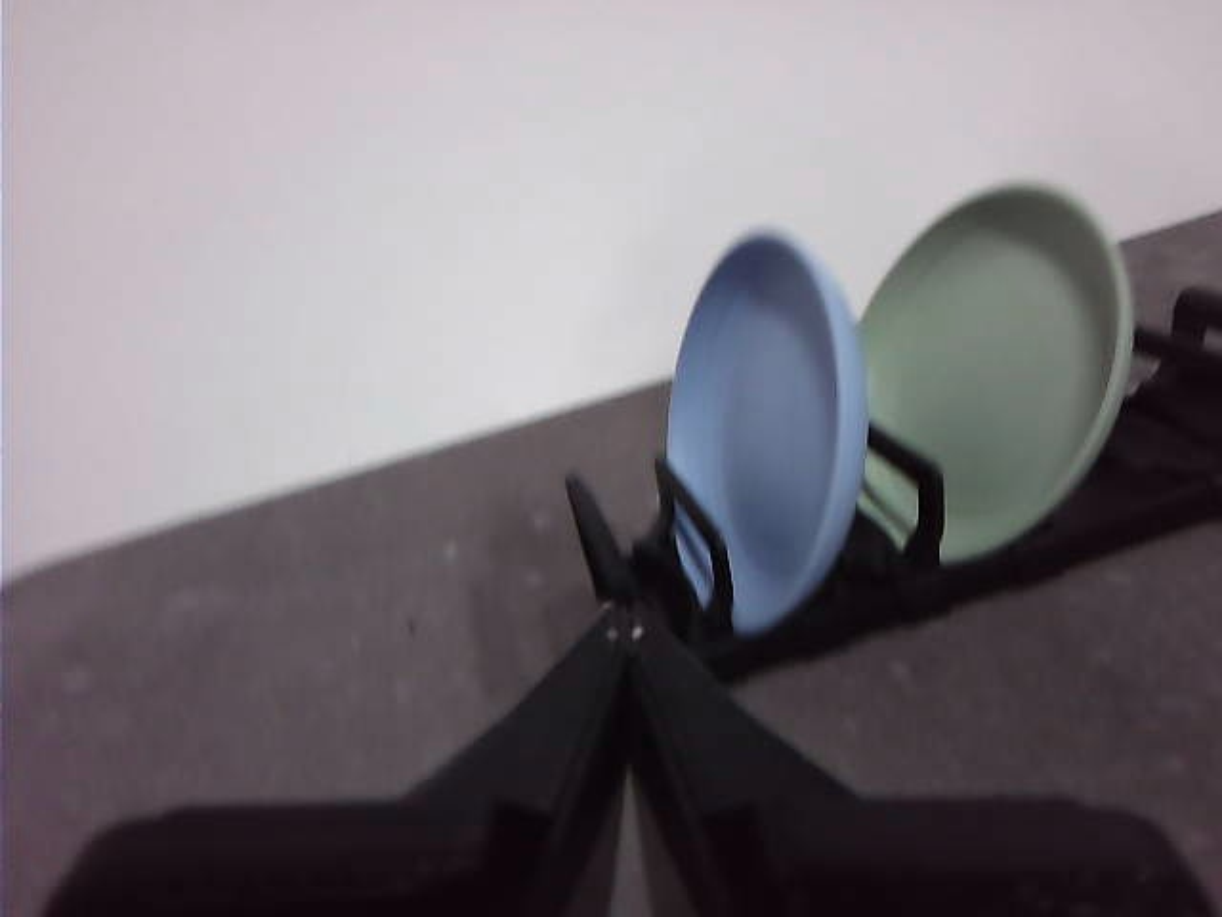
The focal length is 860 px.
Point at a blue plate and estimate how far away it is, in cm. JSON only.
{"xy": [770, 421], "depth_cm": 44.5}
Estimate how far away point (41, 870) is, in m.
0.397
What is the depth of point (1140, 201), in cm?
85.5
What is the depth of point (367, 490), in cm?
70.6
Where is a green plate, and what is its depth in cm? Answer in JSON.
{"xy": [999, 323], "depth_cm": 45.1}
